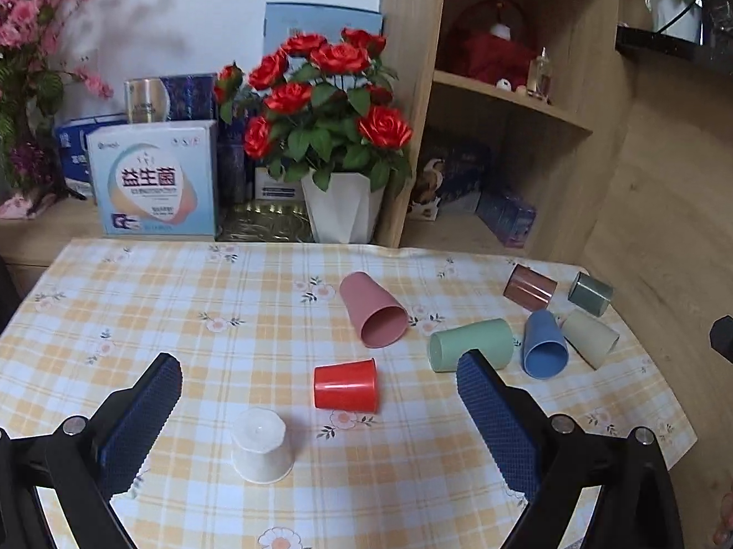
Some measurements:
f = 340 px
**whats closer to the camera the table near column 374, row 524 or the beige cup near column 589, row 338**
table

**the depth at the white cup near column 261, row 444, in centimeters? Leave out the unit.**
26.1

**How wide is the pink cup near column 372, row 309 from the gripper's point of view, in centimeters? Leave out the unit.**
6.6

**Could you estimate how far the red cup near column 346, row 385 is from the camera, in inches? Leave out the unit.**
13.2

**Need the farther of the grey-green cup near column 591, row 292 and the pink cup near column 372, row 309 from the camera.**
grey-green cup

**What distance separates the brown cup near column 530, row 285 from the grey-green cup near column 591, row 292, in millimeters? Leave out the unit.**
179

